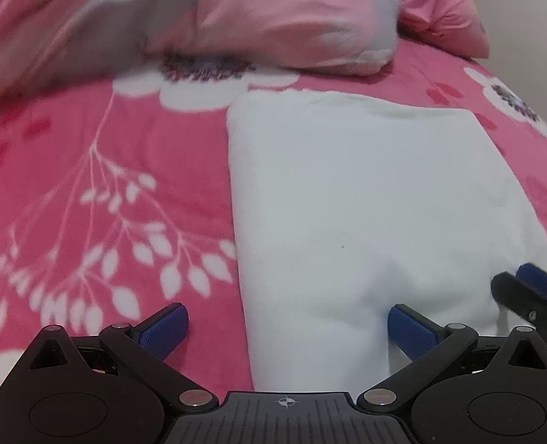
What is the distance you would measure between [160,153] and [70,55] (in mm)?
243

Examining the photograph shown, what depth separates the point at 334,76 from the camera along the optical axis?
1.204 feet

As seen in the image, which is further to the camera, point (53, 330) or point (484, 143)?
point (484, 143)

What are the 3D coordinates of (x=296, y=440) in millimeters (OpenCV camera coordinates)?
(4, 38, 44)

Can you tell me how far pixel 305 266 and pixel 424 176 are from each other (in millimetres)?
121

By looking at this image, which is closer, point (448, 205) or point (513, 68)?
point (448, 205)

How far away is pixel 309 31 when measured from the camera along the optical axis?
0.315 meters

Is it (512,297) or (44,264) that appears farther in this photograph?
(44,264)

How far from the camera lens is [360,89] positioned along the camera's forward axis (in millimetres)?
355

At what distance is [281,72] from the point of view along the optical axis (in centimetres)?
35.6

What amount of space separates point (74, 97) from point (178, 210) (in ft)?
0.868

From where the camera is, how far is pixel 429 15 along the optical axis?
19.87 inches

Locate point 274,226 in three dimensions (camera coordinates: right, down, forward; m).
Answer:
(0.000, 0.002, 0.147)

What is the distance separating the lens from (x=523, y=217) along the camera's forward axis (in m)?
0.177

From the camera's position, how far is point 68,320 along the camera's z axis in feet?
0.454

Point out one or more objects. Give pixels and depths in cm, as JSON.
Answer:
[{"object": "folded white garment", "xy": [370, 210], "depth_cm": 16.1}, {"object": "pink floral blanket", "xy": [99, 210], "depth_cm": 19.3}]

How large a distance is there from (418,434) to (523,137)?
50.5cm

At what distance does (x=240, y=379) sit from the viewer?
13.0 cm
